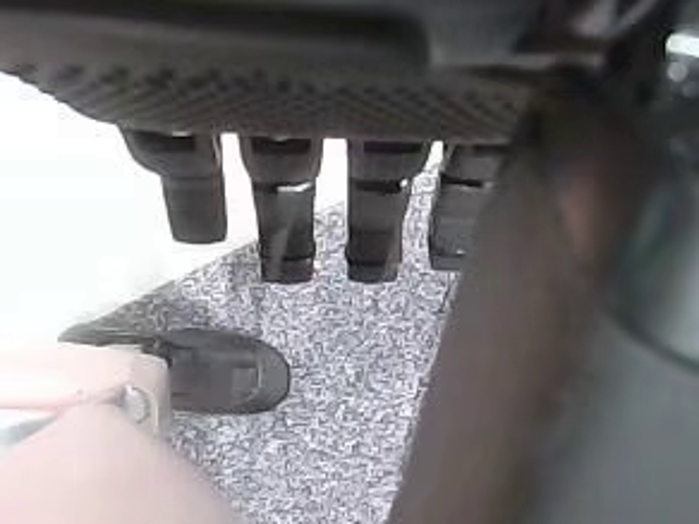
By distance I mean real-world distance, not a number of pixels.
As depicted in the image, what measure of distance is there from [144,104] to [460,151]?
86mm

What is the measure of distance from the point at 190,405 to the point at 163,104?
1.663 feet

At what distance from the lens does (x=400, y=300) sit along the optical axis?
2.048ft

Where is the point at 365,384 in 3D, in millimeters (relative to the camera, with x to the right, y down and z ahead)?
(13, 105, 607)

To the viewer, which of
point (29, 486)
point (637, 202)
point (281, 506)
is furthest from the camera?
point (281, 506)

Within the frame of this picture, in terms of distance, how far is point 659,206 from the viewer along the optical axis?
4.9cm

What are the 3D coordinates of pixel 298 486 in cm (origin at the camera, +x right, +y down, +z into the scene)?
(-4.3, 18.7, 58.2)

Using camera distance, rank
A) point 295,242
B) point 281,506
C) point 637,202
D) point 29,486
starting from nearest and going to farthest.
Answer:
point 637,202 < point 29,486 < point 295,242 < point 281,506

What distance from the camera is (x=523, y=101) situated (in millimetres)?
66

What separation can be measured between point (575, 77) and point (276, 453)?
0.557 meters

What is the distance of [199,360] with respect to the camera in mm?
547

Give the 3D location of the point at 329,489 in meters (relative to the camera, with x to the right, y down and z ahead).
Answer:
(-0.017, 0.190, 0.587)

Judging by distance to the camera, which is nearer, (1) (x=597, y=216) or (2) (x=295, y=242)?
(1) (x=597, y=216)

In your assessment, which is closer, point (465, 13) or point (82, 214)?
point (465, 13)

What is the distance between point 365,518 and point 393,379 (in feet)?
0.389

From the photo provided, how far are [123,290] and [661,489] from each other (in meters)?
0.564

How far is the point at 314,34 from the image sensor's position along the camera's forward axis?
5.9 centimetres

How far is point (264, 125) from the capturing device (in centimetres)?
8.3

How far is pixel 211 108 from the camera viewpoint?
0.259 feet

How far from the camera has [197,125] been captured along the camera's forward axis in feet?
0.277

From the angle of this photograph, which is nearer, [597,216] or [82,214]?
[597,216]

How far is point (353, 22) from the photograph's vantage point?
57 mm

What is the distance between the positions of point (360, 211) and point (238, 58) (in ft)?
0.406
